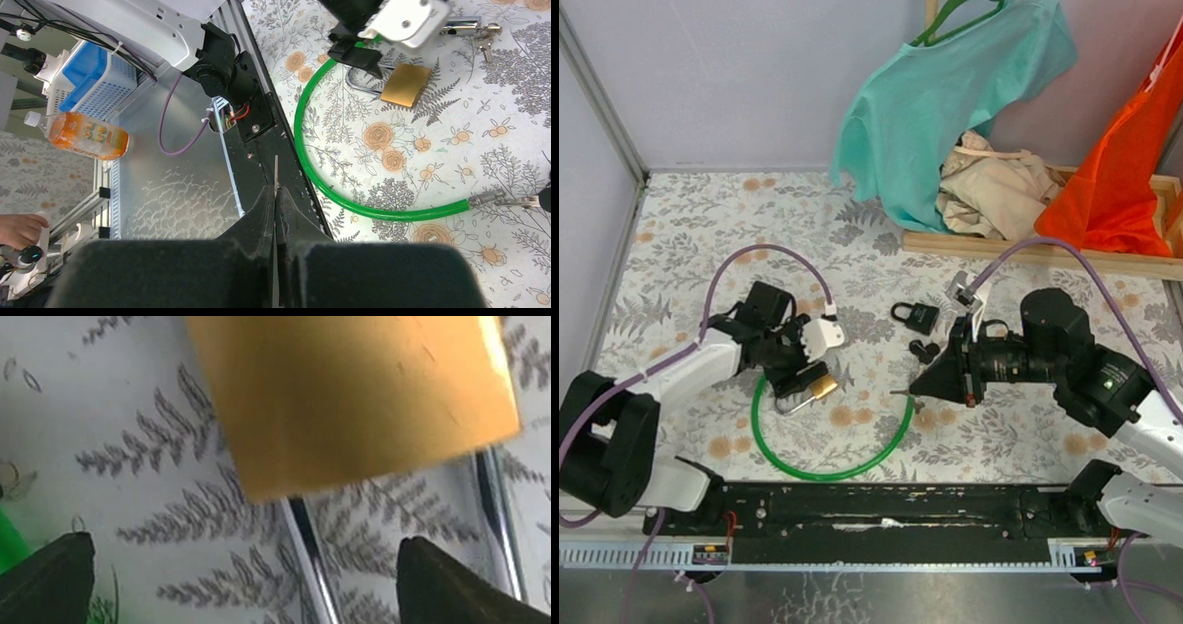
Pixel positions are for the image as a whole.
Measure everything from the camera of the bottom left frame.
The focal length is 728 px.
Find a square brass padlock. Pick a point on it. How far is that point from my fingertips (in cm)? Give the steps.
Where the fingertips would meet: pixel (245, 548), depth ≈ 14.9 cm
Square brass padlock: pixel (352, 348), depth ≈ 13.3 cm
Ahead = object depth − fingertip depth = 13.3 − 14.9 = -1.6 cm
Right of the fingertips ≈ 2.0 cm
Down from the fingertips ≈ -3.9 cm
Distance = √(ahead² + right² + down²) = √((-1.6)² + 2.0² + (-3.9)²) = 4.7 cm
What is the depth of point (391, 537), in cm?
16.4
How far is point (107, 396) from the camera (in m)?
0.16
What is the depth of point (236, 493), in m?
0.16
